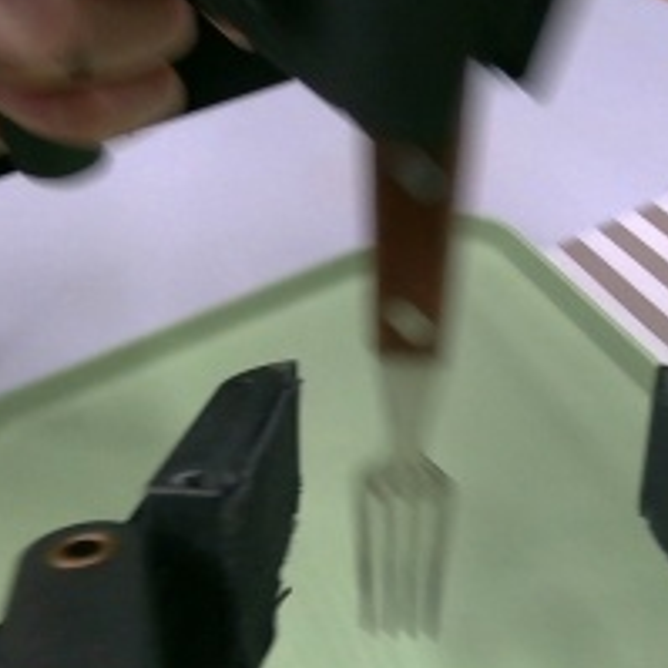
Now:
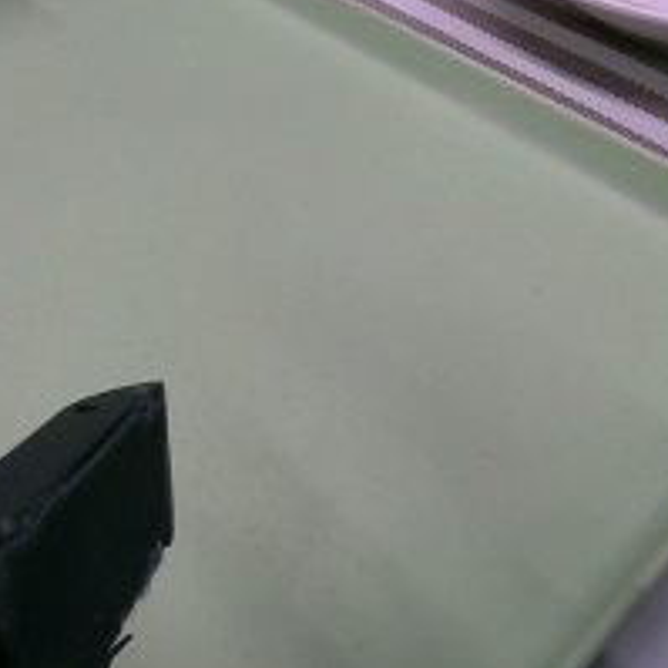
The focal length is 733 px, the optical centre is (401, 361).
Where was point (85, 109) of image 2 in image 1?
[508, 564]
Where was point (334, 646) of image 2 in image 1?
out of view
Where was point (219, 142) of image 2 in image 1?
[644, 656]
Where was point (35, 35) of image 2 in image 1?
[457, 439]
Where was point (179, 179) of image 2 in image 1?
out of view
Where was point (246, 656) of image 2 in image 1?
out of view
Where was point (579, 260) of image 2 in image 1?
out of view
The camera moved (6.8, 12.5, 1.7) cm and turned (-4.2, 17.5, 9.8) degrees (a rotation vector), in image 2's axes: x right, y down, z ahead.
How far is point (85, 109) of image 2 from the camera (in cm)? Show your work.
Same point in image 1: (508, 564)
Lens distortion: small
Corrected for the turn = (508, 564) rotated by (4.2, -17.5, -9.8) degrees = (311, 505)
Disparity in y = 505 - 109 = 396 px
Pixels from centre = 505 - 361 = 144 px
Depth = (focal length * move down - pixels from centre * move ahead) / disparity = (733 * 12.5 - 144 * 1.7) / 396 = (9162.5 - 244.8) / 396 = 8917.7 / 396 = 22.5 cm
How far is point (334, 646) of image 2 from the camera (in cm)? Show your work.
Same point in image 1: out of view, so can't triangulate
Estimated depth ~ 12.4 cm
